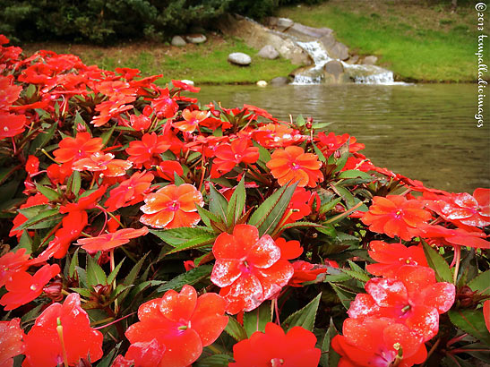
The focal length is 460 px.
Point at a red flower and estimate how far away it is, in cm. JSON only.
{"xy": [407, 300], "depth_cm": 29.0}
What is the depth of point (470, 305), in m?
0.29
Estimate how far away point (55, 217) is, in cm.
31.8
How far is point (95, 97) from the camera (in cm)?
36.8
